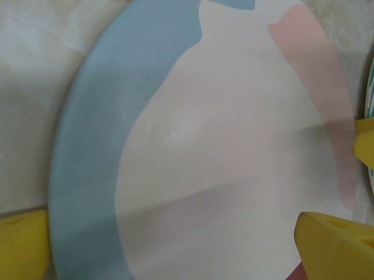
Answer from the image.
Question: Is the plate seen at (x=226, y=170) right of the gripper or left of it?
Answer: right

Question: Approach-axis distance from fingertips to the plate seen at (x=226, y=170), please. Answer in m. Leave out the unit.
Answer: 0.049

